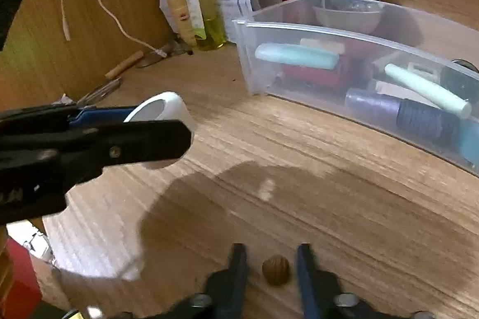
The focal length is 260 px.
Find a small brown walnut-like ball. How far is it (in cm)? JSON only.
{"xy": [276, 269], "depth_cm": 12.4}
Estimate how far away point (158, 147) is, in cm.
10.3
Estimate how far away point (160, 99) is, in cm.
11.9
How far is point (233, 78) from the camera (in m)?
0.266
